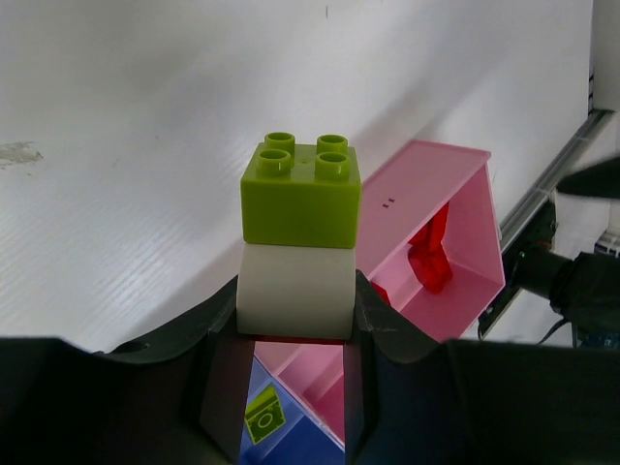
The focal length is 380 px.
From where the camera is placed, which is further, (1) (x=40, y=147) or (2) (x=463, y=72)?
(2) (x=463, y=72)

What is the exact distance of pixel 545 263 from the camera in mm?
500

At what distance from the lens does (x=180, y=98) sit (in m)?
0.21

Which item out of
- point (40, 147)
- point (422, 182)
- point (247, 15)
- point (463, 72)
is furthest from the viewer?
point (463, 72)

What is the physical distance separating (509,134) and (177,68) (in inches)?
14.77

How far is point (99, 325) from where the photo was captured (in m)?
0.23

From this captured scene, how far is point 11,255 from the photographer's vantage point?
192 millimetres

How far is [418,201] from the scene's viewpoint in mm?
279

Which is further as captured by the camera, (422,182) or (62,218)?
(422,182)

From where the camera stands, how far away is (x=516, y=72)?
39.8 cm

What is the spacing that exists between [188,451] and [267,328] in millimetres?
37

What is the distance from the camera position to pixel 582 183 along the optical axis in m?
0.18

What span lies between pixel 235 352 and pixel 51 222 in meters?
0.15

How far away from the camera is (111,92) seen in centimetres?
19.4

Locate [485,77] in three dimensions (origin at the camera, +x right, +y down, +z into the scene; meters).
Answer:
(0.173, -0.156, 0.371)

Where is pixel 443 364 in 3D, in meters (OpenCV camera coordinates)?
(0.014, 0.014, 0.041)

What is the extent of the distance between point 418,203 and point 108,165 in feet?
0.66

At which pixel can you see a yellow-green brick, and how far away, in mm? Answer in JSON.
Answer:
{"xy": [263, 419], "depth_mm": 309}

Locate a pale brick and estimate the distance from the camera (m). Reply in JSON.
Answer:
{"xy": [295, 292], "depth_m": 0.103}
